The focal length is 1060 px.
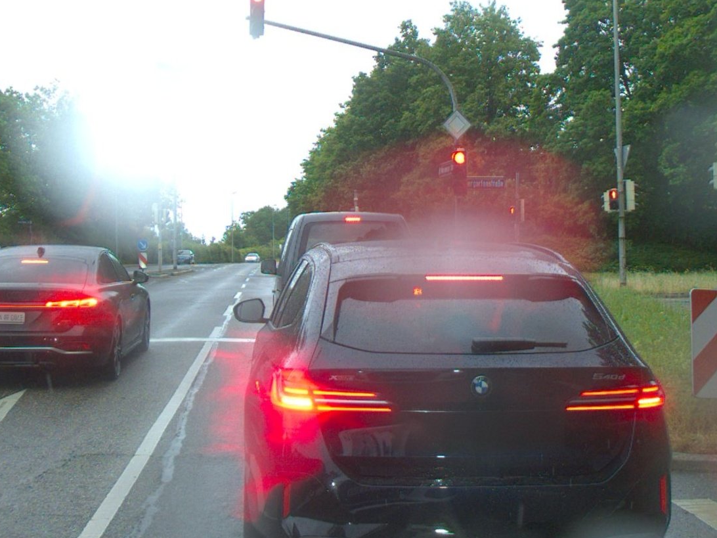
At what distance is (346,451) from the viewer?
4189mm

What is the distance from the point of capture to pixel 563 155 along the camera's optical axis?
49705 millimetres

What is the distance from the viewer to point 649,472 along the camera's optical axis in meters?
4.21

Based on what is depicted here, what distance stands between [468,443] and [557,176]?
51687 millimetres

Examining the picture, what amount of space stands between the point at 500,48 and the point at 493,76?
7.77ft

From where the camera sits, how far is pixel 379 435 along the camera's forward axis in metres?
4.18

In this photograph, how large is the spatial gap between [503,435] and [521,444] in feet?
0.26

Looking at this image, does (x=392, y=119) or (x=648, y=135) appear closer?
(x=648, y=135)

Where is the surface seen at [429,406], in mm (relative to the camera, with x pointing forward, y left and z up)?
(4224, -281, -518)

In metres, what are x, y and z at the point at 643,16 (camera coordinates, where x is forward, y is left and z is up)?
(49.11, -13.14, 11.08)

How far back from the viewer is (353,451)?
4.11 m

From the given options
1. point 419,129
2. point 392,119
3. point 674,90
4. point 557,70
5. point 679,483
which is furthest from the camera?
point 392,119

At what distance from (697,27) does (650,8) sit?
241 inches

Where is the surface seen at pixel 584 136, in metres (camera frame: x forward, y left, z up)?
(48.98, -10.36, 5.79)

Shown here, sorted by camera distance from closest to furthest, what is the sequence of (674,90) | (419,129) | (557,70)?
1. (674,90)
2. (557,70)
3. (419,129)

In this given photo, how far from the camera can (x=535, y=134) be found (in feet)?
191

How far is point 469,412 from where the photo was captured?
13.8 feet

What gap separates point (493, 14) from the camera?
60.0 meters

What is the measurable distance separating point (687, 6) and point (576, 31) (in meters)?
5.64

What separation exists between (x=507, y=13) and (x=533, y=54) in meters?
2.81

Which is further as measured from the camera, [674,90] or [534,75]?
[534,75]

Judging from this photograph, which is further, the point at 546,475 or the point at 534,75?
the point at 534,75

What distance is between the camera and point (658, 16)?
49109mm
